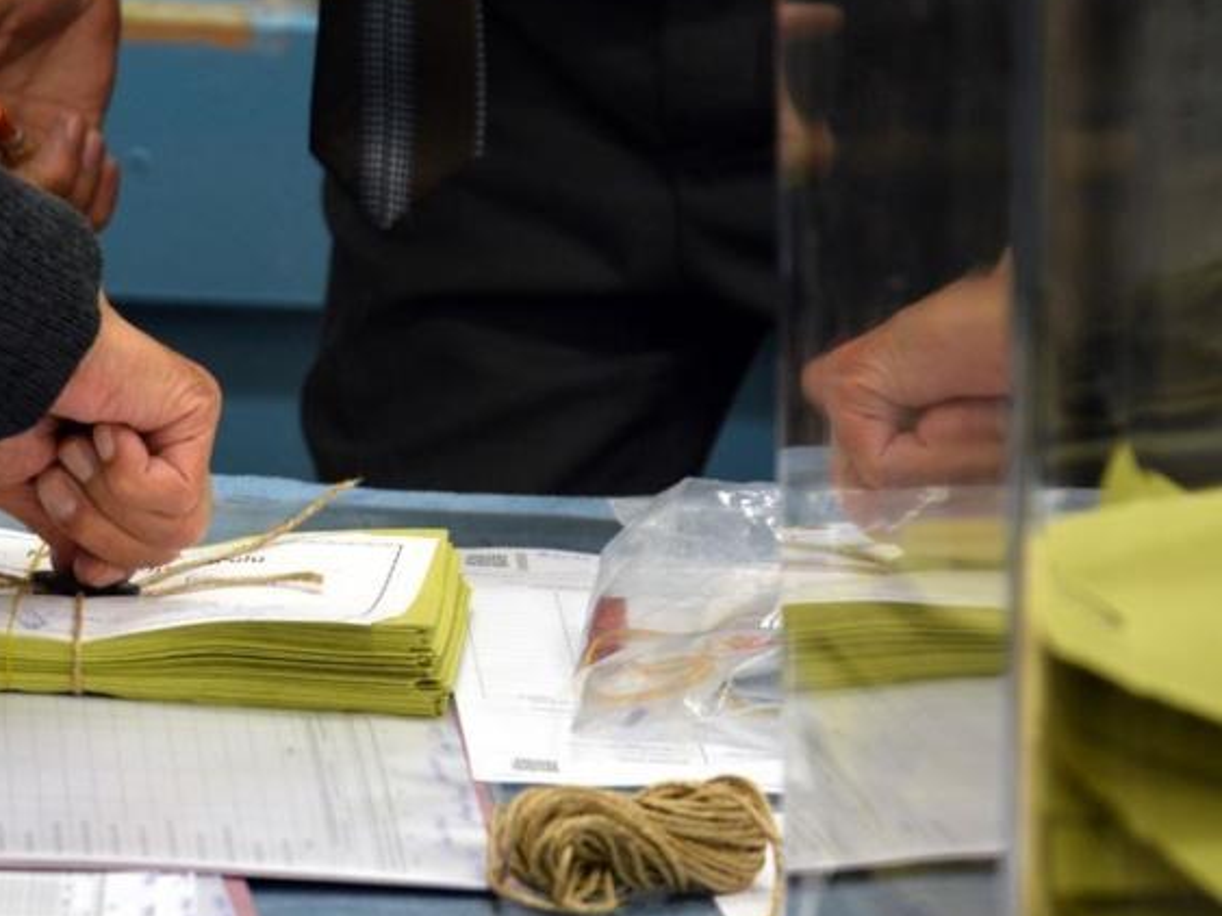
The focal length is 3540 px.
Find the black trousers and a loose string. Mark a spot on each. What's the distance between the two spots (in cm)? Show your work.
Black trousers: at (571, 239), depth ≈ 165.0 cm
Loose string: at (157, 578), depth ≈ 129.5 cm
Gap across the image ≈ 23.1 cm
Depth gap = 165.0 − 129.5 = 35.5 cm
Total distance = √(gap across the image² + depth gap²) = √(23.1² + 35.5²) = 42.4 cm
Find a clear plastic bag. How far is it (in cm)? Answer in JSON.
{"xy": [686, 624], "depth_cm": 126.4}
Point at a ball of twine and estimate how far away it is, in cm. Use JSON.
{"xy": [637, 847], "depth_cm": 107.7}
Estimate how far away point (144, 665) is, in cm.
120.4
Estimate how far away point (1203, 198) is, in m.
0.860
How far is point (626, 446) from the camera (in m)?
1.694
